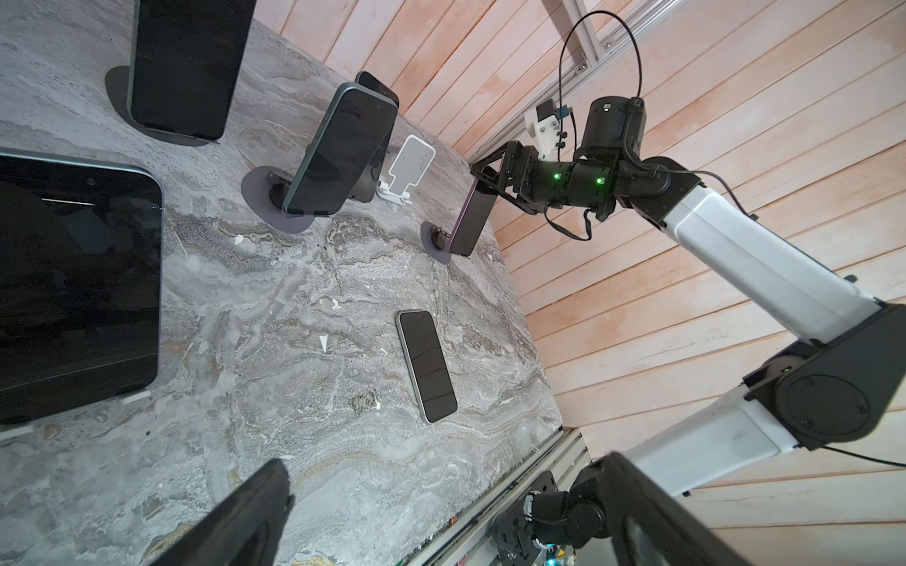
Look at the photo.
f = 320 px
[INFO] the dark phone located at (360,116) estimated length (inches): 5.8
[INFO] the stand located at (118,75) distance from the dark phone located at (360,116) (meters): 0.238
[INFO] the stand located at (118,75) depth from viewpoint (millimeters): 305
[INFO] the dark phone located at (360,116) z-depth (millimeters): 296
